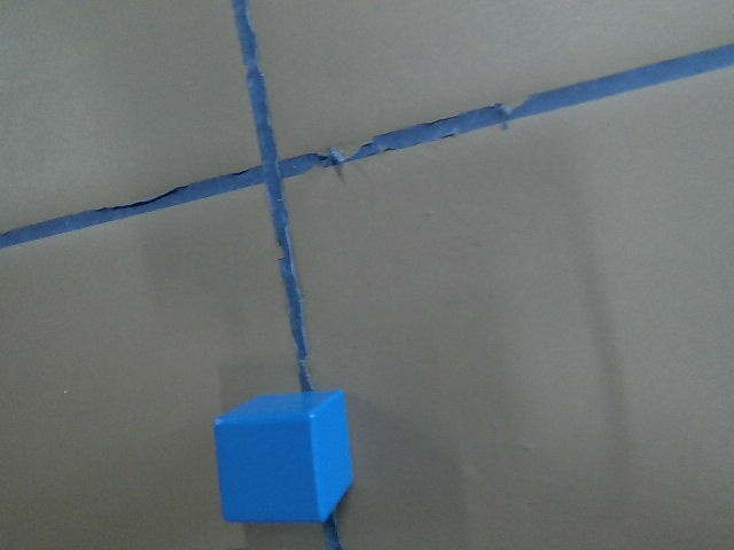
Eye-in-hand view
Q: What depth would a depth sensor at the camera report for the spot at [520, 125]?
A: 26.4 centimetres
Q: Give me the range from the camera to the spot at [551, 503].
A: 26.1 centimetres
Q: Does the spot at [84, 502] sit beyond the 20 centimetres mark from the camera?
A: Yes
